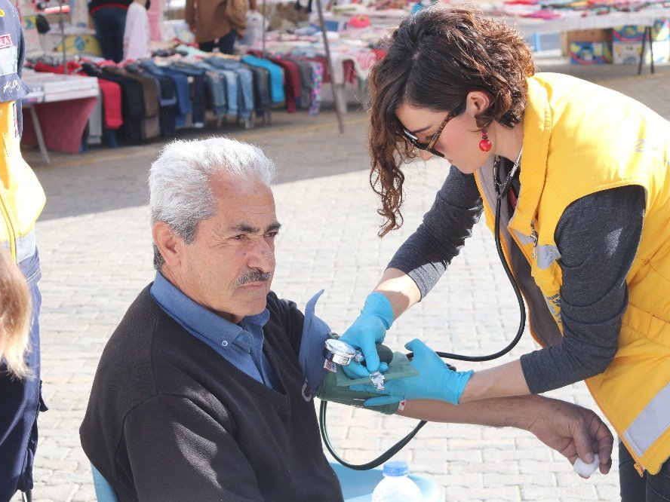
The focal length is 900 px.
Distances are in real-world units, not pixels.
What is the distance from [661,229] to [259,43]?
34.3ft

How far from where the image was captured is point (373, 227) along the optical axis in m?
6.70

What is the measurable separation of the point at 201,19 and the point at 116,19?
1.11m

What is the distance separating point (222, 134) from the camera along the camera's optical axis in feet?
33.7

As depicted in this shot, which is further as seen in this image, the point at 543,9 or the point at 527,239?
the point at 543,9

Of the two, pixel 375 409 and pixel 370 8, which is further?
pixel 370 8

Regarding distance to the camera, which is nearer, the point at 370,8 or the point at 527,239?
the point at 527,239

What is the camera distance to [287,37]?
474 inches

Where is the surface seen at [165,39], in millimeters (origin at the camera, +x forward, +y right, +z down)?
(12430, -2329, -2910)

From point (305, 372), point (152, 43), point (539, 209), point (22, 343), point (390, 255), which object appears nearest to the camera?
point (22, 343)

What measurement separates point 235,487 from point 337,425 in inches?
82.3

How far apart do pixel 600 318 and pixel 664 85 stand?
11.0 metres

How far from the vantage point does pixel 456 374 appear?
2260 millimetres

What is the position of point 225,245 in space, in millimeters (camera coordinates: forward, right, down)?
(2102, -253, -13)

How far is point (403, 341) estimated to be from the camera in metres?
4.62

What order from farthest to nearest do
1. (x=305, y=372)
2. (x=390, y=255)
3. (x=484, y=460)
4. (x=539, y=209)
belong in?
(x=390, y=255) > (x=484, y=460) > (x=305, y=372) > (x=539, y=209)

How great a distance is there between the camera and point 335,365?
2254 millimetres

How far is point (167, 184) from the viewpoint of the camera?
2072 millimetres

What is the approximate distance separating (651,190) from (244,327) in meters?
0.98

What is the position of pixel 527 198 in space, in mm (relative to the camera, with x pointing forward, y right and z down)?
(1962, 418, -114)

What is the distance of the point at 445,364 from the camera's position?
2359 millimetres

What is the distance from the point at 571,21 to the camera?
11977mm

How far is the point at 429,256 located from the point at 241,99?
7805 mm
